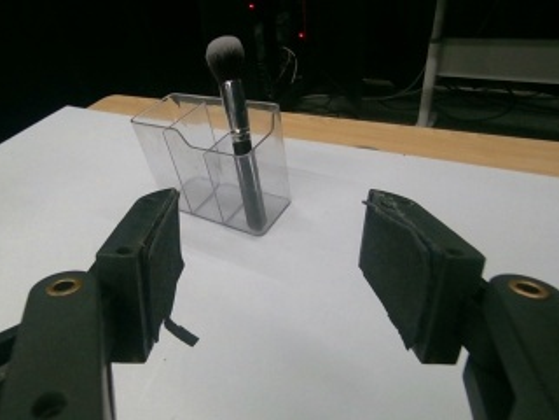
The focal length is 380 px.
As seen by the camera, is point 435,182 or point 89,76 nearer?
point 435,182

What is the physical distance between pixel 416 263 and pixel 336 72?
1867mm

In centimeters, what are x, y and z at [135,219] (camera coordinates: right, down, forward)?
(-3.3, 0.2, 8.4)

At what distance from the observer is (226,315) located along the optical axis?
11.15 inches

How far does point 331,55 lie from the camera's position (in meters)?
1.79

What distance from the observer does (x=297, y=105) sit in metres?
2.12

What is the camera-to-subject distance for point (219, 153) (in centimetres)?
29.7

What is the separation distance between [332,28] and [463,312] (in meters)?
1.84

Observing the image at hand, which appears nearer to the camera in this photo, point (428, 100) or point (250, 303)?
point (250, 303)

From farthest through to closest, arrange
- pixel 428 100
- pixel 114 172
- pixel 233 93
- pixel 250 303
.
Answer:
pixel 428 100, pixel 114 172, pixel 233 93, pixel 250 303

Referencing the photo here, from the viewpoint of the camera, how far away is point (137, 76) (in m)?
1.47

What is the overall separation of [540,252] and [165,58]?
157.0 centimetres

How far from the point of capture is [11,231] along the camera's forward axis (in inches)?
15.56

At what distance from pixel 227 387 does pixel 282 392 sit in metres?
0.04

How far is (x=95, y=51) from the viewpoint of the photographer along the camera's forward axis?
1.27 metres

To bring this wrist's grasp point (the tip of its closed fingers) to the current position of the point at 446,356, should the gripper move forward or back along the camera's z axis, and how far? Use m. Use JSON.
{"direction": "back", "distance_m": 0.031}

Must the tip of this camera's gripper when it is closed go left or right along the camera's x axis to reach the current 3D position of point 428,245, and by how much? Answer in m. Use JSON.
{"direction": "right", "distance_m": 0.032}

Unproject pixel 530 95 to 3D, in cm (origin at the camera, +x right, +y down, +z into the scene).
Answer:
(118.1, -54.3, 191.5)

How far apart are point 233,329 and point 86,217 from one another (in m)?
0.23

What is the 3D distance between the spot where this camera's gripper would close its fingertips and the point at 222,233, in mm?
247

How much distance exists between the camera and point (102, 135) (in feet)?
1.81

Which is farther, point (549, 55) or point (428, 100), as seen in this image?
point (428, 100)

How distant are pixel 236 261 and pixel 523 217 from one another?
0.24 meters

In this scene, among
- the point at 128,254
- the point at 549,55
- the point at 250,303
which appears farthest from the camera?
the point at 549,55

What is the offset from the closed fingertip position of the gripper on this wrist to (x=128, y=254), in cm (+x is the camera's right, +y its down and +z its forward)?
(-2.7, 0.2, -4.2)

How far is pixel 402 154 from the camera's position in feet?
1.36

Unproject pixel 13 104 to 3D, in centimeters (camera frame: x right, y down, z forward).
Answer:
(-80.8, -32.2, 107.2)
